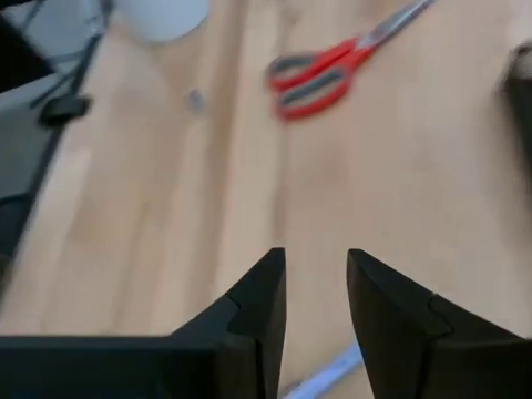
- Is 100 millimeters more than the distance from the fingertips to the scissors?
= no
